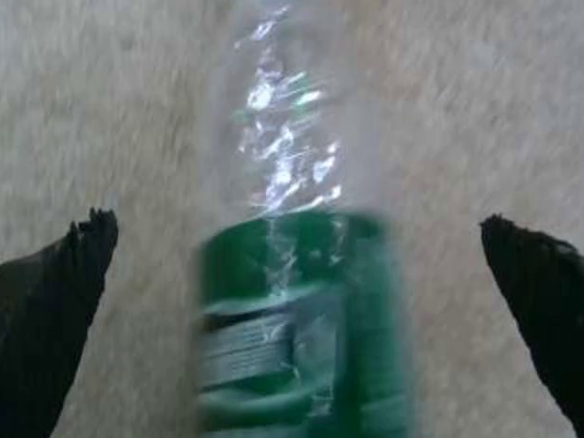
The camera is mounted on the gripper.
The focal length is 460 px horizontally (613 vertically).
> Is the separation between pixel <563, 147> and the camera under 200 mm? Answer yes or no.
no
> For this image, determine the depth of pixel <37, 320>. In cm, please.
8.2 cm
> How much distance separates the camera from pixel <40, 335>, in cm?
8.4 cm
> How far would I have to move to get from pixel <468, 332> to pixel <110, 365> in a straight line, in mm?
151 mm
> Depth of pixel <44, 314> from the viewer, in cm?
8.5 cm
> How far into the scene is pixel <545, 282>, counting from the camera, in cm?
10.4 cm
